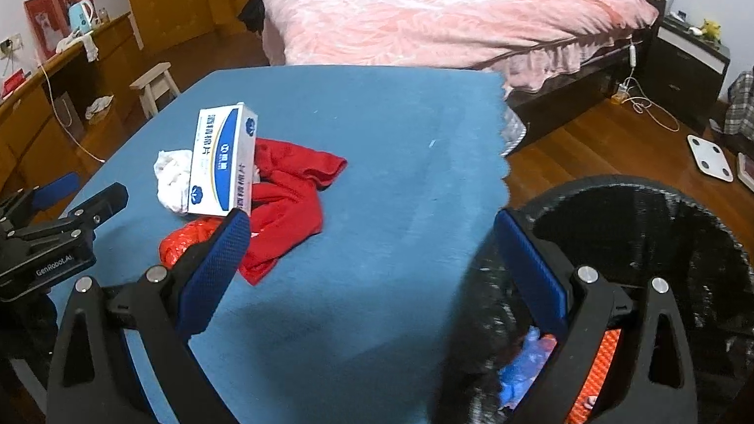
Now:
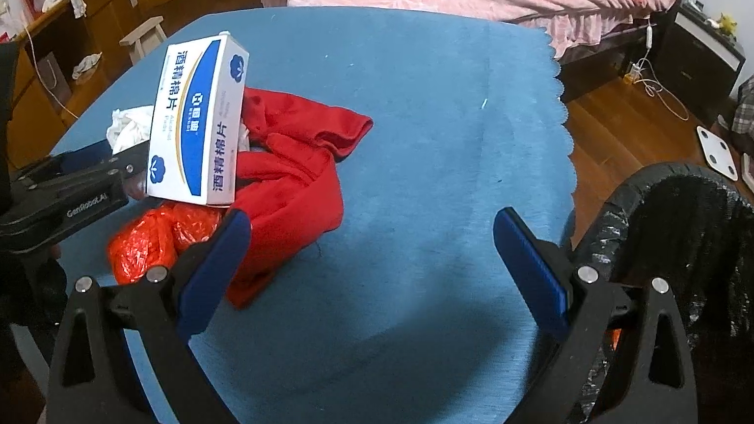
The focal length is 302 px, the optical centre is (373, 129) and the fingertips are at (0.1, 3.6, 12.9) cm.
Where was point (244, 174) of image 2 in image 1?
[256, 198]
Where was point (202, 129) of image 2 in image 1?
[229, 168]
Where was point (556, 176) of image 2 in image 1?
[485, 195]
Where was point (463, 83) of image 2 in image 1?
[419, 127]
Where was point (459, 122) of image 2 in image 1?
[411, 158]
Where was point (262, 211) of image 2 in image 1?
[269, 221]
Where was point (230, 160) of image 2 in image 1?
[247, 189]
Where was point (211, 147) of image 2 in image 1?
[236, 180]
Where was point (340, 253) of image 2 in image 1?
[320, 247]
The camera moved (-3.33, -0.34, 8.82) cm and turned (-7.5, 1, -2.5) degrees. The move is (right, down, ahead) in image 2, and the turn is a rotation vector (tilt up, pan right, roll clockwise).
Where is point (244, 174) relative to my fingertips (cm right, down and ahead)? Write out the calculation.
In image 1: (256, 198)
Lens distortion: too large to triangulate
Depth ≈ 17.4 cm
Right of the camera ≈ -8.0 cm
Down from the camera ≈ 2.8 cm
Offset = (right, down, depth) - fingertips = (-8.0, 2.8, 17.4) - (0.1, 3.6, 12.9) = (-8.1, -0.8, 4.5) cm
Would the fingertips close on that exact spot? no
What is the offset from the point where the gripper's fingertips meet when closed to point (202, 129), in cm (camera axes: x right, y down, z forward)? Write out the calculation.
In image 1: (229, 168)
Lens distortion: significant, but it mostly cancels in the depth
Corrected for the turn = (229, 168) rotated by (7.5, -1, 2.5) degrees = (223, 122)
Disparity in x = 223 - 202 = 21 px
Pixels from centre = 223 - 373 = -150 px
Depth = (focal length * move right - pixels from centre * move ahead) / disparity = (302 * (-3.33) - (-150) * 8.82) / 21 = (-1005.66 - (-1323)) / 21 = 317.34 / 21 = 15.1 cm
Right of the camera ≈ -9.6 cm
Down from the camera ≈ 0.0 cm
Offset = (right, down, depth) - fingertips = (-9.6, 0.0, 15.1) - (0.1, 3.6, 12.9) = (-9.7, -3.6, 2.2) cm
Would the fingertips close on that exact spot? no
